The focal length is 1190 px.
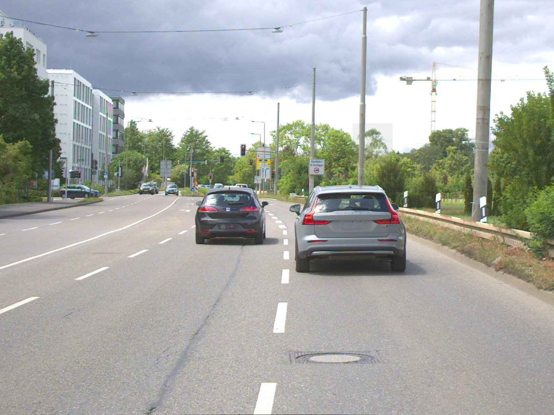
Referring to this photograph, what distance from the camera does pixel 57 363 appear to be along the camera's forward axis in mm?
9946

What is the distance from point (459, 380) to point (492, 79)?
17327mm

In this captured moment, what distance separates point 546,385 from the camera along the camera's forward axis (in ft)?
29.4

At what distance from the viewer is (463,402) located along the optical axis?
8226 mm

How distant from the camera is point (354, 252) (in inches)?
734

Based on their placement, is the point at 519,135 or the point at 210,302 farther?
the point at 519,135

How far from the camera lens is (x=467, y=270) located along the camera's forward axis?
2032 centimetres

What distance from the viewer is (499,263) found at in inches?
759

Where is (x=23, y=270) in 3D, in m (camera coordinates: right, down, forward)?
(-4.39, 1.09, 20.47)

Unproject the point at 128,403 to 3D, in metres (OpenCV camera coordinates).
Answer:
(-1.03, 1.35, 8.20)

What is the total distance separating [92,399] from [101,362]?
170 cm

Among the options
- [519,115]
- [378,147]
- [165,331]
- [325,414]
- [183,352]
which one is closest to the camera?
[325,414]

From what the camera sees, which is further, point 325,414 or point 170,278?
point 170,278

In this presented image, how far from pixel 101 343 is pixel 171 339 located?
712 mm

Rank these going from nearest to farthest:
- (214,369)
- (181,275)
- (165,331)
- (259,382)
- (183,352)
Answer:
1. (259,382)
2. (214,369)
3. (183,352)
4. (165,331)
5. (181,275)

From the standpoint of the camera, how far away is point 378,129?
59320 millimetres

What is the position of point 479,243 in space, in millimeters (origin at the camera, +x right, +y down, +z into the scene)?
(3842, 680, 22578)

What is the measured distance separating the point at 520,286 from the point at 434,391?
8.87 m

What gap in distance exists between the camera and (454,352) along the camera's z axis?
10660mm

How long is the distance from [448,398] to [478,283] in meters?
9.80

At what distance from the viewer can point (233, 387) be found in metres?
8.89

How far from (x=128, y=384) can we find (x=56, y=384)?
0.54 m

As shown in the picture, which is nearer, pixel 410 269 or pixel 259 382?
pixel 259 382
